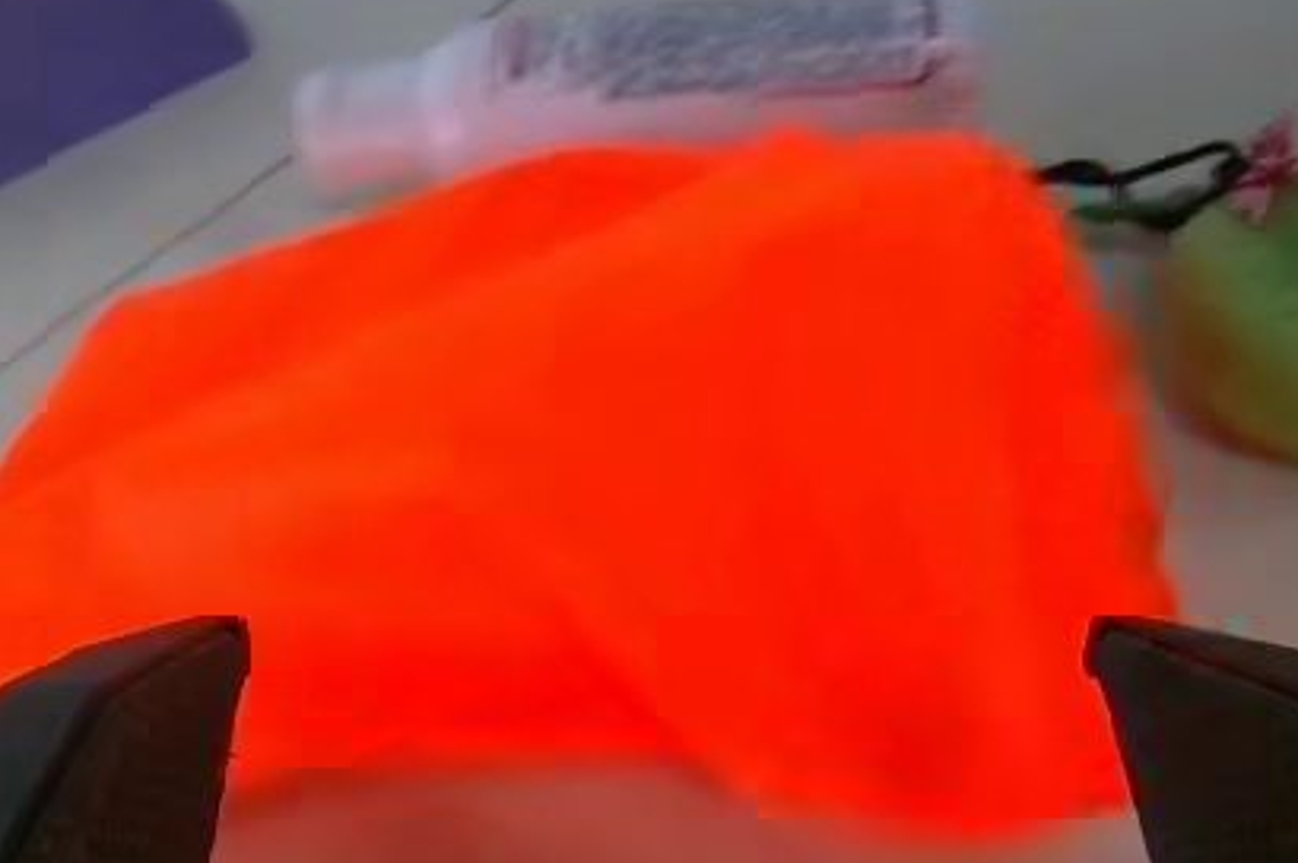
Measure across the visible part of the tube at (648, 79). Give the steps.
Physical span ≈ 14.1 cm
Endpoints: (294, 118), (976, 43)
Span in the image = √((976 - 294)² + (118 - 43)²) = 686 px
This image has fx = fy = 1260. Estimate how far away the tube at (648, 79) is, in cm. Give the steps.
Distance from the camera = focal length · physical span / span in the image = 1260 · 14.1 / 686 = 25.9 cm
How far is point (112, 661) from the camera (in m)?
0.085
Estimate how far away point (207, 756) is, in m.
0.096
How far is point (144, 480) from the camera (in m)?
0.170
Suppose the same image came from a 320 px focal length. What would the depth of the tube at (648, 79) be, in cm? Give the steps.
Distance from the camera = focal length · physical span / span in the image = 320 · 14.1 / 686 = 6.6 cm
